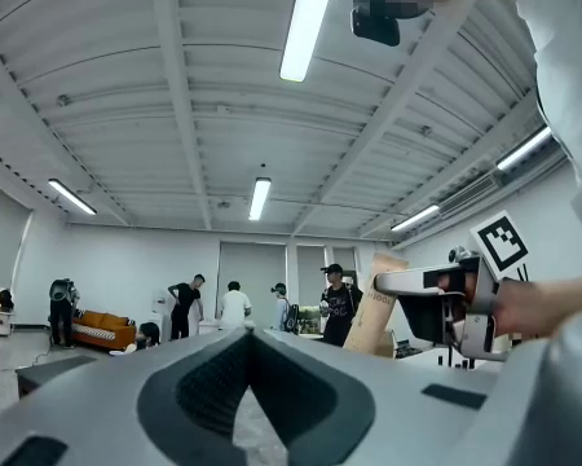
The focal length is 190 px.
Query: What distance separates the point at 82,352 from the camera?
Result: Looking through the camera, the point at 82,352 is about 1.8 m away.
Query: Tell me: the point at 229,181 or the point at 172,84, which is nearer the camera?
Result: The nearer to the camera, of the point at 229,181 and the point at 172,84, is the point at 172,84.
Query: Which is closest to the camera between the point at 426,218 and the point at 263,113?
Result: In this photo, of the point at 426,218 and the point at 263,113, the one closer to the camera is the point at 263,113.
Query: How far does the point at 75,165 lie from the point of view of this shot?
Result: In camera coordinates, the point at 75,165 has a depth of 1.7 m.
Query: Distance of the point at 301,144 from the lens?
Result: The camera's distance to the point at 301,144 comes out to 2.3 m.
